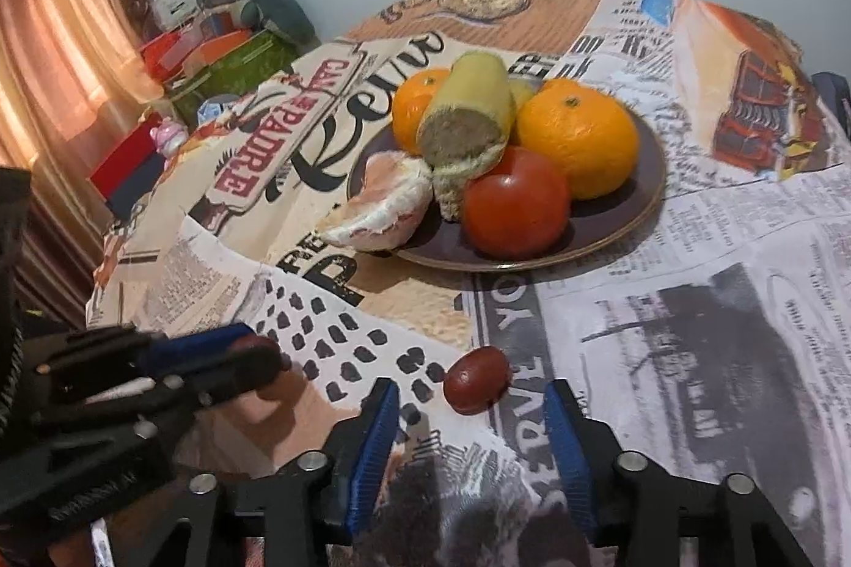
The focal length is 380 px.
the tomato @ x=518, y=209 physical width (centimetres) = 5.1
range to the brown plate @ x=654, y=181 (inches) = 7.0
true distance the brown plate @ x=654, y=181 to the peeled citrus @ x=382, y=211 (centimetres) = 14.0
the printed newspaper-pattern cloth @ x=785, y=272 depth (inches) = 5.7
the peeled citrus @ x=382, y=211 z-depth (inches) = 6.4
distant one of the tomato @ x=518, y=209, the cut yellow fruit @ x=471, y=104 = tomato
